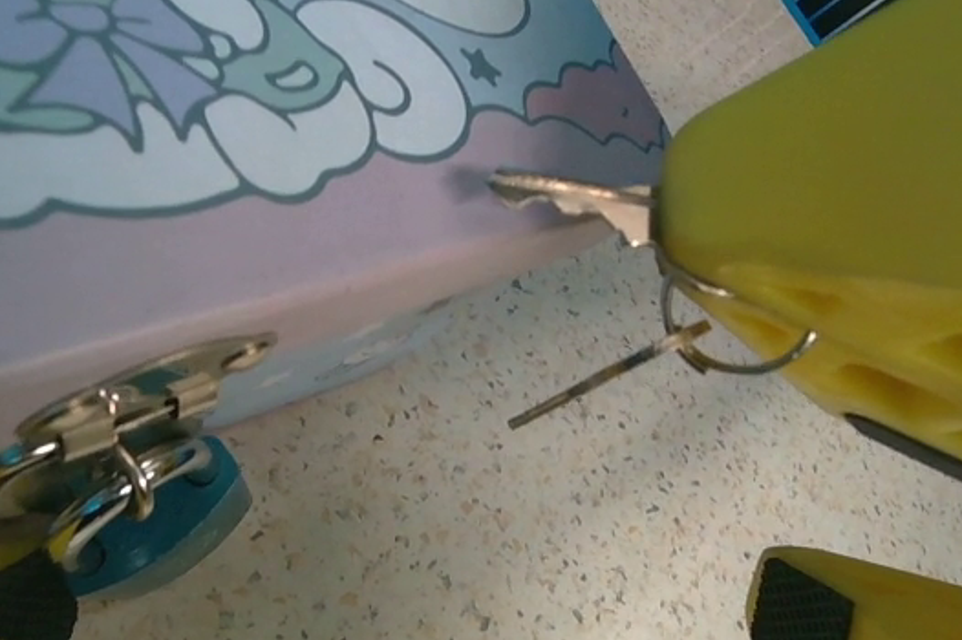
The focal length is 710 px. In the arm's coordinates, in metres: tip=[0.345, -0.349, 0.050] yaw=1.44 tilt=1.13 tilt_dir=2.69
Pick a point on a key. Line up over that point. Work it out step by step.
Key: pixel (569, 198)
Where the gripper would land: (280, 621)
Gap right in the image: about -0.009 m (as if seen from straight overhead; perspective puts the point's pixel right of the landing spot)
Gap up in the image: about 0.028 m
Image right, in the arm's axes = (cos(yaw), sin(yaw)) = (cos(1.44), sin(1.44)) = (0.130, 0.991)
Image up, in the arm's axes = (-sin(yaw), cos(yaw)) = (-0.991, 0.130)
Move = gap right * image right + gap up * image up = -0.009 * (0.130, 0.991) + 0.028 * (-0.991, 0.130) = (-0.029, -0.005) m
New position = tip + move = (0.345, -0.349) + (-0.029, -0.005) = (0.316, -0.354) m
Length of the move = sqrt((-0.029)^2 + (-0.005)^2) = 0.029 m
Lined up to begin with (within 0.02 m)? 0.029 >= 0.02, so no
